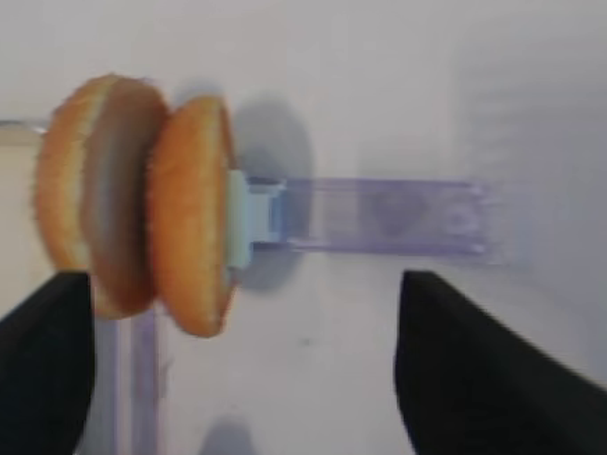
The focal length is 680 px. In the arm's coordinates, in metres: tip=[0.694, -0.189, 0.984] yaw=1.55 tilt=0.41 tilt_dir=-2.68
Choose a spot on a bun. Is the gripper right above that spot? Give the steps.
Bun: pixel (191, 162)
Going straight down, the gripper lands at: (323, 226)
Offset right in the image ≈ -0.038 m
Offset up in the image ≈ 0.028 m
Image right, in the arm's axes = (cos(yaw), sin(yaw)) = (cos(1.55), sin(1.55)) = (0.021, 1.000)
Image up, in the arm's axes = (-sin(yaw), cos(yaw)) = (-1.000, 0.021)
Move = offset right × image right + offset up × image up = -0.038 × (0.021, 1.000) + 0.028 × (-1.000, 0.021) = (-0.029, -0.037) m
New position = tip + move = (0.694, -0.189) + (-0.029, -0.037) = (0.665, -0.226) m
Length of the move = √((-0.029)² + (-0.037)²) = 0.047 m
Lined up (within 0.02 m)? 0.047 ≥ 0.02, so no
